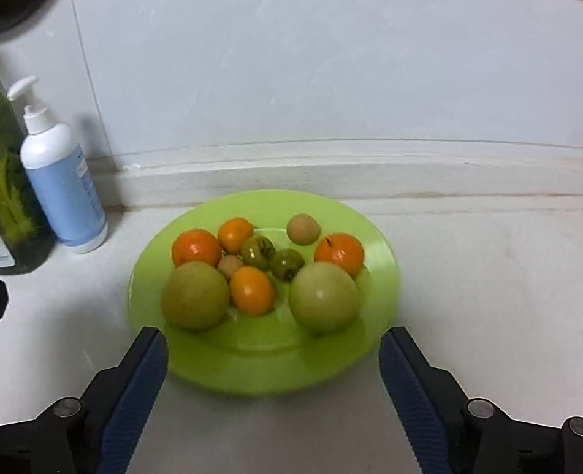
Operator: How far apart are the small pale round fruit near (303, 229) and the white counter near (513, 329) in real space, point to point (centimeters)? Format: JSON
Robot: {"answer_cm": 20.3}
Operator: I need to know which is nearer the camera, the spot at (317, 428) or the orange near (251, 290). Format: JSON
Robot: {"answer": "spot at (317, 428)"}
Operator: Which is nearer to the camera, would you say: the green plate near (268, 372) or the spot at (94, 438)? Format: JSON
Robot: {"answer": "spot at (94, 438)"}
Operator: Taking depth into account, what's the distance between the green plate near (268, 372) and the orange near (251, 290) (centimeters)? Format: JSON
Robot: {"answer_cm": 6.2}
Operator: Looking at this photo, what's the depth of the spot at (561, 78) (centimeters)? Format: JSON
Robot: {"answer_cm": 31.7}
